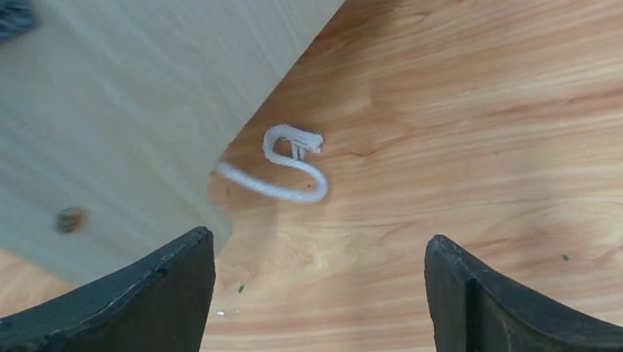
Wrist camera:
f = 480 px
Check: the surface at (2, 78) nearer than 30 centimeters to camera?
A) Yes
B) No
A) Yes
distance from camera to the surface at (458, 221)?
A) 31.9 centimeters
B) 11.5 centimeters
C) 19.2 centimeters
A) 31.9 centimeters
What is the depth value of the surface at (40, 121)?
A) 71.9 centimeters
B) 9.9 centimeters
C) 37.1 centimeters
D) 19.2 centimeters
D) 19.2 centimeters
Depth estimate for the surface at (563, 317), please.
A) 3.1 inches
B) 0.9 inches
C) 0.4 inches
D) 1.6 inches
A) 3.1 inches
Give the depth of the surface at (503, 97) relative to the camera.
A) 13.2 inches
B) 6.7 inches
A) 13.2 inches
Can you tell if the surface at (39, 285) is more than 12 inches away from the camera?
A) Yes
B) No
A) Yes
